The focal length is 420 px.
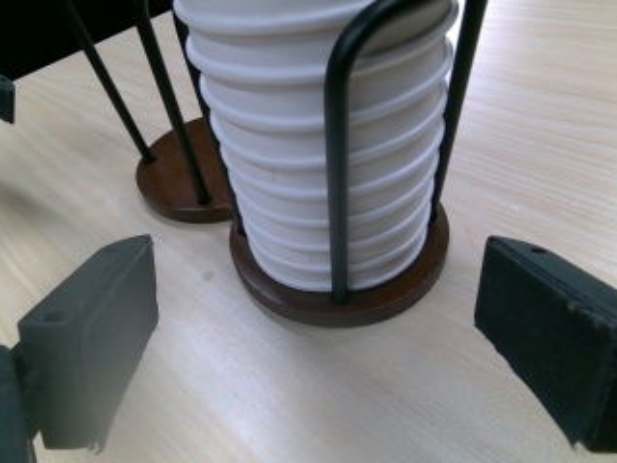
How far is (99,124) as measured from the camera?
1.122ft

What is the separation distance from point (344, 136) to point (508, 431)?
116 mm

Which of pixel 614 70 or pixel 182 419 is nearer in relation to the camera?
pixel 182 419

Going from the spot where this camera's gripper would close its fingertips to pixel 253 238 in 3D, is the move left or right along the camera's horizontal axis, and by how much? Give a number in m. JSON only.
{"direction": "left", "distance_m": 0.025}

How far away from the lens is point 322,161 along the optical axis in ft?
0.426

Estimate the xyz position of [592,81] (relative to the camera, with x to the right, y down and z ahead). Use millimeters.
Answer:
(194, -102, 299)

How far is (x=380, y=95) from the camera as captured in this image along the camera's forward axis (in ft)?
0.391

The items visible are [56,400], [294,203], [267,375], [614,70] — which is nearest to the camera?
[56,400]

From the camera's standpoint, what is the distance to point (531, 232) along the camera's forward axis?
21.0 centimetres

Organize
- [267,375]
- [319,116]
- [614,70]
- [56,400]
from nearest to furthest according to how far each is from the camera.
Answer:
[56,400] → [319,116] → [267,375] → [614,70]

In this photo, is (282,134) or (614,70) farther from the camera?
(614,70)

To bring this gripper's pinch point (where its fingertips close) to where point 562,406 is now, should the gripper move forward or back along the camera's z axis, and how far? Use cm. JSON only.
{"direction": "back", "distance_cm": 3.5}

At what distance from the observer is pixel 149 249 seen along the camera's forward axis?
9.1 centimetres

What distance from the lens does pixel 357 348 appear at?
175 millimetres

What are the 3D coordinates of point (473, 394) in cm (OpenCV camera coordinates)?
(6.0, 6.0, 15.7)

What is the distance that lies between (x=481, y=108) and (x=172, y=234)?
21.9cm

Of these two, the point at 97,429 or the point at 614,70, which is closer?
the point at 97,429

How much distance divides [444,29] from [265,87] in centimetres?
5.2

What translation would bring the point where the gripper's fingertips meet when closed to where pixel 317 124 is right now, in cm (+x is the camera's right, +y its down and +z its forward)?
(0.2, -3.7, 0.7)

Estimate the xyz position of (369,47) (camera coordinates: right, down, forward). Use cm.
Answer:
(1.5, -4.6, 10.6)

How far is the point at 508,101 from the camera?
0.294 metres

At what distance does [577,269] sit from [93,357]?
8.9 centimetres

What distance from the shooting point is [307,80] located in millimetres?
110

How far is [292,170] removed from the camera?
136 millimetres

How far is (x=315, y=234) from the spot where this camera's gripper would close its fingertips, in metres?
0.044

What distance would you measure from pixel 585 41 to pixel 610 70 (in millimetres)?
52

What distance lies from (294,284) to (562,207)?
5.67 inches
